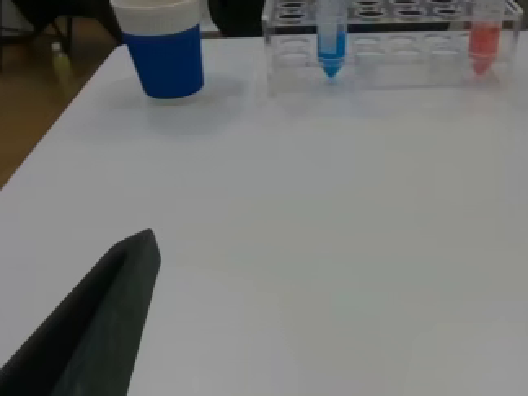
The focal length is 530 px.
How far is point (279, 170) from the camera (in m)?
0.417
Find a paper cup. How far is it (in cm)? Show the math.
Location: (157, 8)
Edges: (126, 43), (199, 40)
Apparent span = sqrt((199 - 126)^2 + (43 - 40)^2) = 73 px
Real span: about 6.4 cm
Distance = focal length * real span / apparent span = 530 * 6.4 / 73 = 46.5 cm
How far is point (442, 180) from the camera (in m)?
0.402
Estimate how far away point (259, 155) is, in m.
0.435
